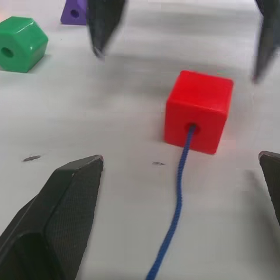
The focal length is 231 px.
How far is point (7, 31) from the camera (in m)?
0.148
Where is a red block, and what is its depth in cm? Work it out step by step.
Position in the image: (199, 111)
Edge pixels: (166, 103), (227, 118)
Size in pixels = √((227 − 166)² + (118 − 103)²) = 63 px
True size ≈ 2.8 cm
Distance = focal length × true size / size in pixels = 231 × 2.8 / 63 = 10.3 cm
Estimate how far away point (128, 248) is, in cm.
8.6
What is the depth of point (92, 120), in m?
0.134
